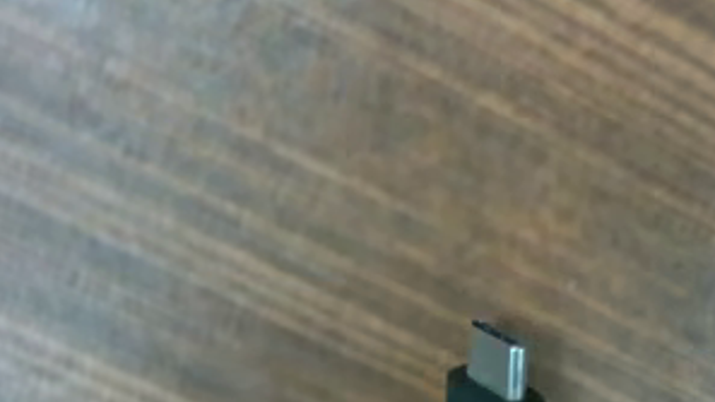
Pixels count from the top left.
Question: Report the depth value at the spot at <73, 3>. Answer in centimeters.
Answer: Approximately 8.9 centimeters.

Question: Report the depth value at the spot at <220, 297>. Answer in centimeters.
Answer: Approximately 9.3 centimeters.

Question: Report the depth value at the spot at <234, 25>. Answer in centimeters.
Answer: Approximately 8.6 centimeters.

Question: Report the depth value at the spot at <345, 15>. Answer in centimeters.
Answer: Approximately 8.4 centimeters.

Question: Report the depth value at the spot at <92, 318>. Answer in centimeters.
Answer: Approximately 9.7 centimeters.

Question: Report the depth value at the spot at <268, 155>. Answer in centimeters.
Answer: Approximately 8.9 centimeters.

